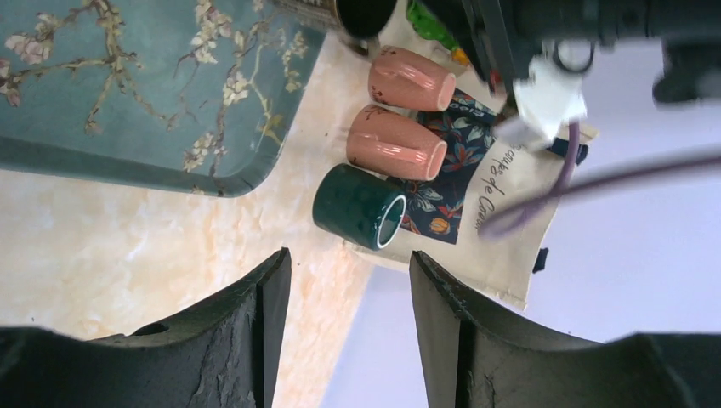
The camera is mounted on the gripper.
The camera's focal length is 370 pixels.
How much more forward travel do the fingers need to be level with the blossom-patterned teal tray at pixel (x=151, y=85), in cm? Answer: 11.2 cm
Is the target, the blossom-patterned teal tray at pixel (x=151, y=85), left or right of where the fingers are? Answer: Left
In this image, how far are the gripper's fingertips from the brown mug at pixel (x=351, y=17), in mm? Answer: 153 mm
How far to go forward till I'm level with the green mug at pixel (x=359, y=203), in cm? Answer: 18.9 cm
